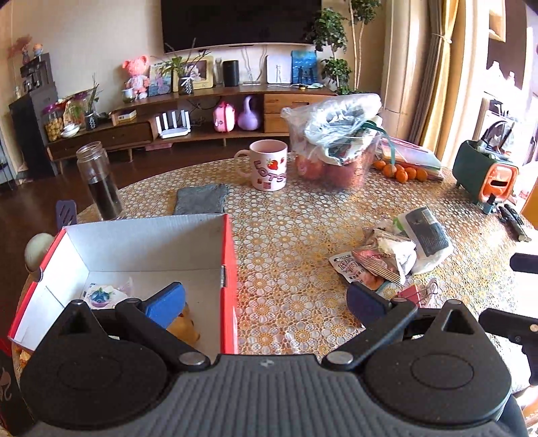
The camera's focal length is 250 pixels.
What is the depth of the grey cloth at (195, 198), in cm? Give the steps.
Real size ≈ 10.7 cm
Opposite edges: (176, 199), (225, 198)
Apparent size = √((225 − 176)² + (199 − 198)²) = 49 px
Depth = focal length × real size / apparent size = 250 × 10.7 / 49 = 54.6 cm
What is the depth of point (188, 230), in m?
0.331
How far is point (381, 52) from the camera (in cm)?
144.0
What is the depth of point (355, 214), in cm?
49.0
